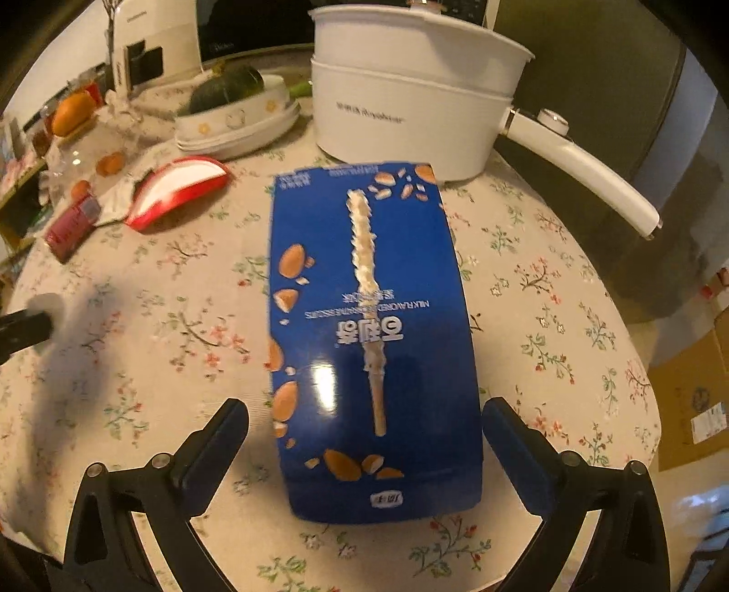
### Which object, point (182, 235) or the flat blue snack box at (369, 319), has more distance to the camera?
point (182, 235)

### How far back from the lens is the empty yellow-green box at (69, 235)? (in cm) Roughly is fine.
can't see any empty yellow-green box

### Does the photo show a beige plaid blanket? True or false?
false

